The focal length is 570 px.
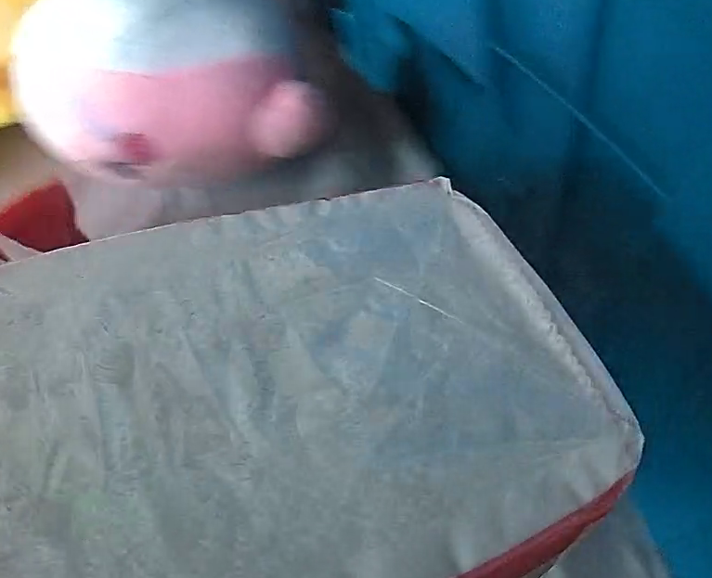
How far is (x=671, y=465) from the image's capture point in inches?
5.84

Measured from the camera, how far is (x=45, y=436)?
0.215 feet

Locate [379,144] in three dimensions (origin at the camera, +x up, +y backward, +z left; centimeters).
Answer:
(7.7, -30.0, -1.5)

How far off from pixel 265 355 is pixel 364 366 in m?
0.014

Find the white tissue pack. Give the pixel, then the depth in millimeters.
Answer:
[185, 445], 68 millimeters

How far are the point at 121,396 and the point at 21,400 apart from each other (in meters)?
0.015

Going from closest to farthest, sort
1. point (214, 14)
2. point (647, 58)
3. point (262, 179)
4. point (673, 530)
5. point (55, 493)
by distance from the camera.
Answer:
point (55, 493)
point (647, 58)
point (673, 530)
point (214, 14)
point (262, 179)

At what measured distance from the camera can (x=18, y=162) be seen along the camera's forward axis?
30.5 cm

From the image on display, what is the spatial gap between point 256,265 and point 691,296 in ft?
0.268

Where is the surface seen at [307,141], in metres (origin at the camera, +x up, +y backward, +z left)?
(0.062, -0.235, 0.018)

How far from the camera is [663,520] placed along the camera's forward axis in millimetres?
163

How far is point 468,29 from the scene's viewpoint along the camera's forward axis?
0.444 feet

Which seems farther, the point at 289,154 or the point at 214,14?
the point at 289,154

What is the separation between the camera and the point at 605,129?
0.106 meters

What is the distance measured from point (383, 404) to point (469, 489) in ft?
0.054

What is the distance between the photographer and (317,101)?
226mm

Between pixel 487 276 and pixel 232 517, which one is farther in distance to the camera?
pixel 487 276

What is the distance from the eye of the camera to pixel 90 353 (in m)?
0.076
